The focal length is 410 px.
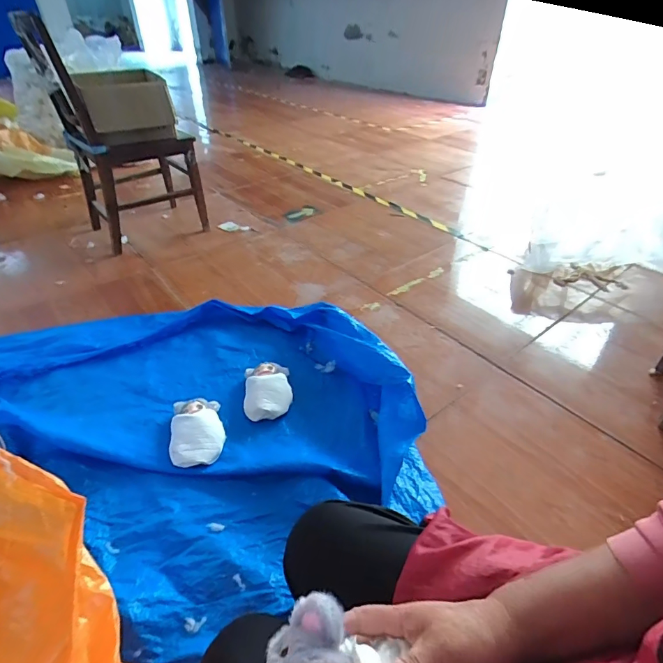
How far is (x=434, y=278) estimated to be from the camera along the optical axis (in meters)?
1.58

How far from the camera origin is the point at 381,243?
1.74m

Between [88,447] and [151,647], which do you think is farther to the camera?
[88,447]

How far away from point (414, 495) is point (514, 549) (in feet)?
1.19

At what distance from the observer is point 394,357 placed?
1017 millimetres

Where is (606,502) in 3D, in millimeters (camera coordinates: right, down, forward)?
(579, 360, 860)

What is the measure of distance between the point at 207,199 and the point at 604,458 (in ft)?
6.15

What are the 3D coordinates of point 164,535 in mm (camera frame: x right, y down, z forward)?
(-332, 405, 799)

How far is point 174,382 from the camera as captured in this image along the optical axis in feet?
3.72

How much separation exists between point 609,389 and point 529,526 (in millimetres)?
534

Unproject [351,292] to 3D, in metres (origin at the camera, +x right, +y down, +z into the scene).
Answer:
(0.072, -0.141, 1.477)

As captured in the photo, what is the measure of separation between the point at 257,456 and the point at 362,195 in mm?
1603

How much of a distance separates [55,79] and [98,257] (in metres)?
0.61

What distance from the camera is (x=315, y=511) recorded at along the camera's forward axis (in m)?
0.52

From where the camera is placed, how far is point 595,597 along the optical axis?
13.00 inches

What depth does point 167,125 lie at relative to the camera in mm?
1403

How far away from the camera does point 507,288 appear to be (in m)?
1.58

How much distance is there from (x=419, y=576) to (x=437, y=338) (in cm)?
93.1

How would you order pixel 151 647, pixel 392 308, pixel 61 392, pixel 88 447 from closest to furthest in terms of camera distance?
pixel 151 647
pixel 88 447
pixel 61 392
pixel 392 308

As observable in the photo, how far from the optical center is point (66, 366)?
113.6 cm

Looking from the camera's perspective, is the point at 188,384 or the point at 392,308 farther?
the point at 392,308

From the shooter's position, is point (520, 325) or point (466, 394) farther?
point (520, 325)

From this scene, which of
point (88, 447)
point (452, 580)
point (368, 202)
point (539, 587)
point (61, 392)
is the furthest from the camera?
point (368, 202)
